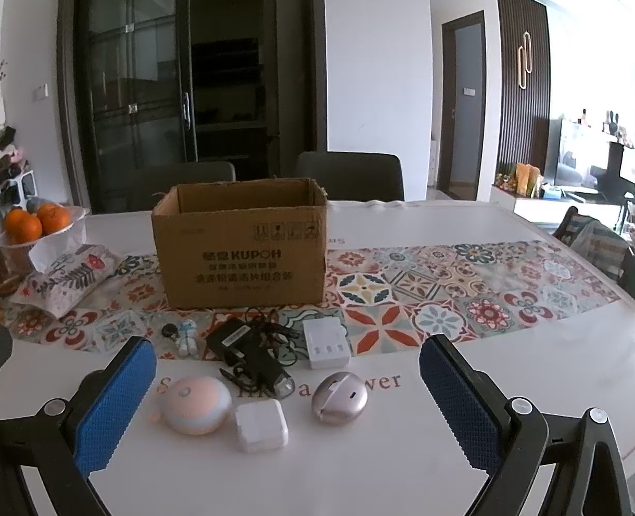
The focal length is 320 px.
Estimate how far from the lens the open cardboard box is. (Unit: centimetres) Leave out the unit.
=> 40.7
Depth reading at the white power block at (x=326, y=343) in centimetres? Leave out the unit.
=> 37.5
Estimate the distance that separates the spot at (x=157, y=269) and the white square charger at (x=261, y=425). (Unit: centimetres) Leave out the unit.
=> 40.9
